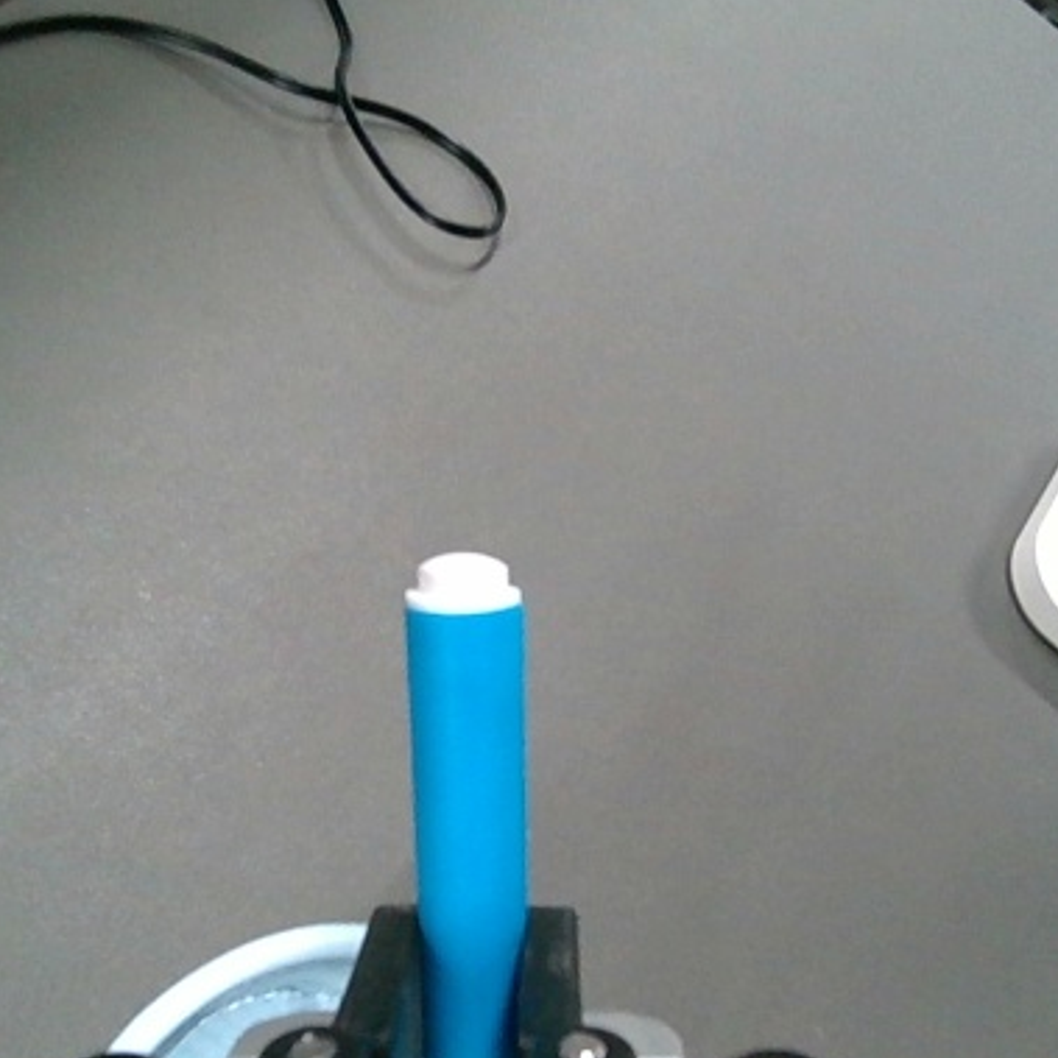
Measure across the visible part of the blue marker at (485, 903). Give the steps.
True size ≈ 1.4 cm
Endpoints: (420, 903), (526, 903)
Size in pixels = 526 - 420 = 106 px
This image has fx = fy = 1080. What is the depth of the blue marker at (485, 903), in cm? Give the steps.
Depth = focal length · true size / size in pixels = 1080 · 1.4 / 106 = 14.3 cm
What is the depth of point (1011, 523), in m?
0.409
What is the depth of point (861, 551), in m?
0.381
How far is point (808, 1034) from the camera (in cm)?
30.6
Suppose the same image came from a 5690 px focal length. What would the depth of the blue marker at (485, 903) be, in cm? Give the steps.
Depth = focal length · true size / size in pixels = 5690 · 1.4 / 106 = 75.2 cm
